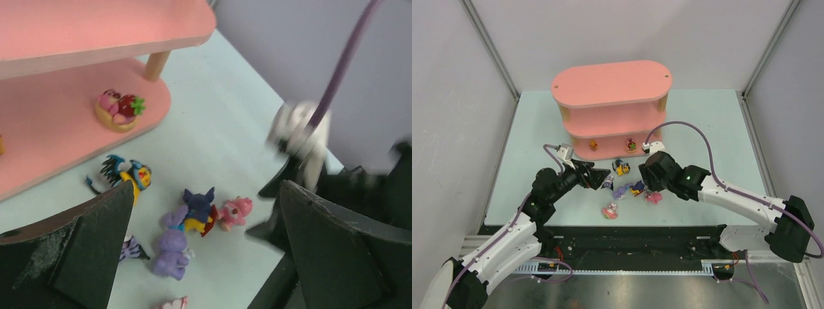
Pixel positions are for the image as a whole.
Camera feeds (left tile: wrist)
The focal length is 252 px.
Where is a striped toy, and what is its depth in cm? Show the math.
Pixel: (133, 247)
Edges: (131, 236), (134, 258)
Apparent span = sqrt((134 - 131)**2 + (258 - 236)**2) = 22 px
Real span ~ 2.4 cm
Distance = focal length * real span / apparent span = 252 * 2.4 / 22 = 27.5 cm
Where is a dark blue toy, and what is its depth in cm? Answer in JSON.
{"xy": [198, 207], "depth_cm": 35.2}
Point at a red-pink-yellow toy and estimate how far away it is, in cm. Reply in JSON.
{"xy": [119, 109], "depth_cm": 34.0}
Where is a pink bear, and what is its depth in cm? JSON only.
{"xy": [235, 211], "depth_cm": 38.4}
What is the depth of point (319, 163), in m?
0.215
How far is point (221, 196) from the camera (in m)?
0.426
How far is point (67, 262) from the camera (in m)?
0.081
